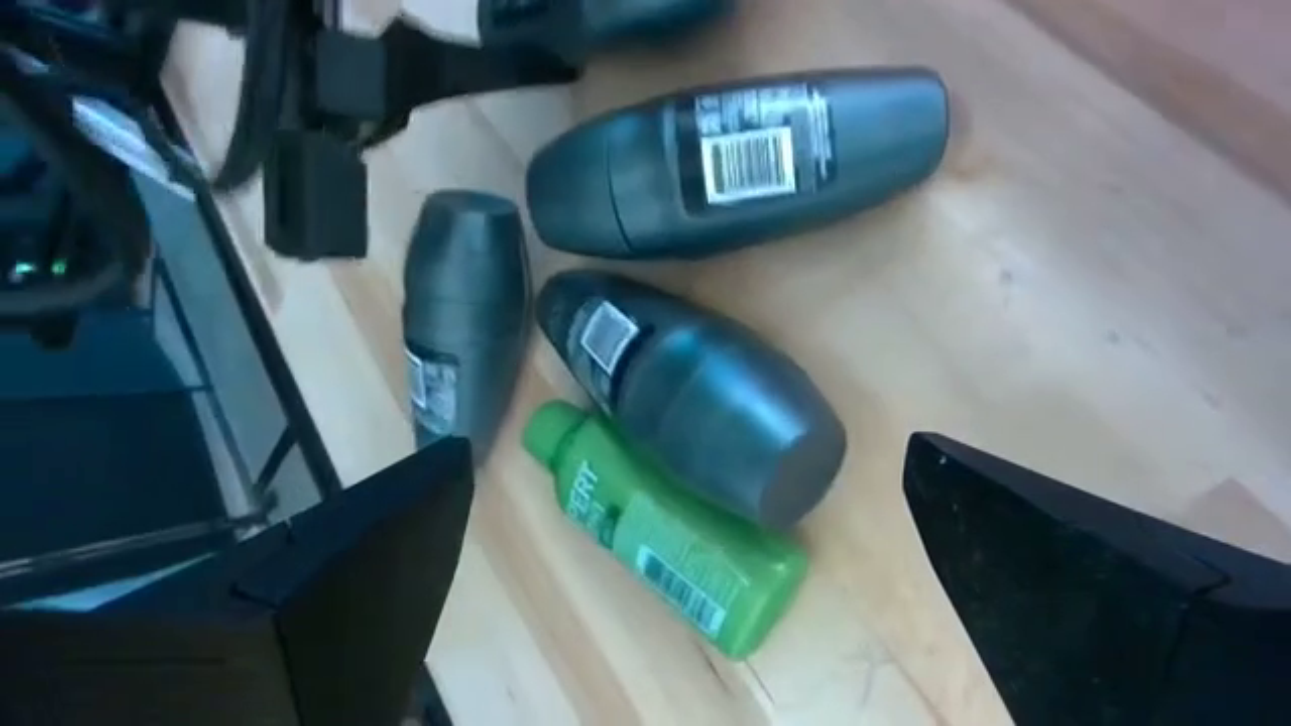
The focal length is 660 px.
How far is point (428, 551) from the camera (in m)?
0.090
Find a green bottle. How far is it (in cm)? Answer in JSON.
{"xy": [666, 535], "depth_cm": 18.6}
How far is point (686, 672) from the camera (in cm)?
21.3
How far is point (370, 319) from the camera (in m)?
0.310
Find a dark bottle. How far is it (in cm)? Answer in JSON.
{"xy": [694, 394], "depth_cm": 16.3}
